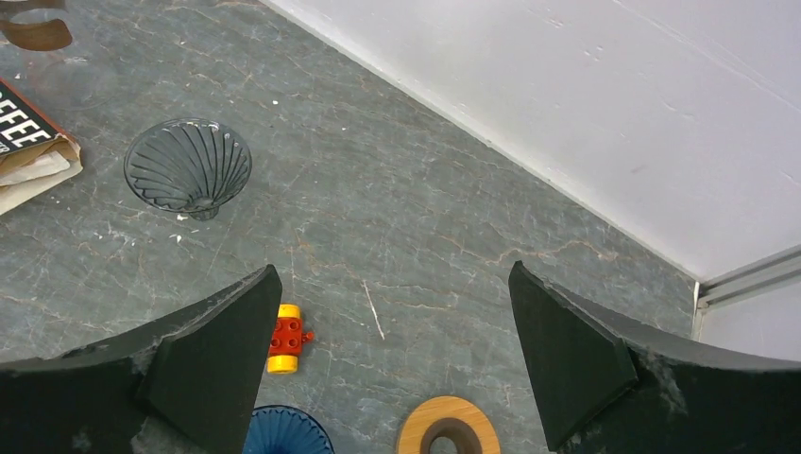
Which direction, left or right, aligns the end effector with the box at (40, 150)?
Left
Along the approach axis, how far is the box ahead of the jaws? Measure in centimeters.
21.9cm
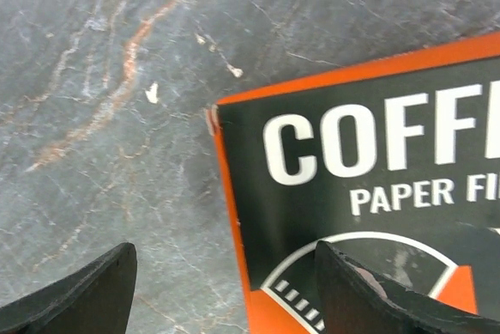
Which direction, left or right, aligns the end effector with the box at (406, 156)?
Right
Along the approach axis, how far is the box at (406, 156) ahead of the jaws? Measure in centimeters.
1.4cm
